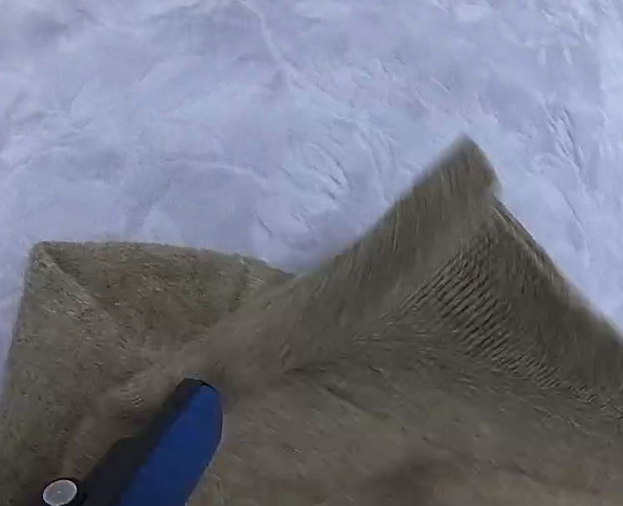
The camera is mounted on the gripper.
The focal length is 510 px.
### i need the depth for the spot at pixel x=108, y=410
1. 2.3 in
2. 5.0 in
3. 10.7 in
2

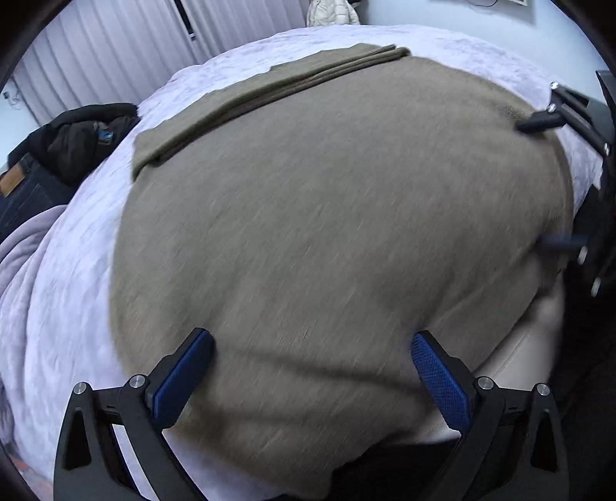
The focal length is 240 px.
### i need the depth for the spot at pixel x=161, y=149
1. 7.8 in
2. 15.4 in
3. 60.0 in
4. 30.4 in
1

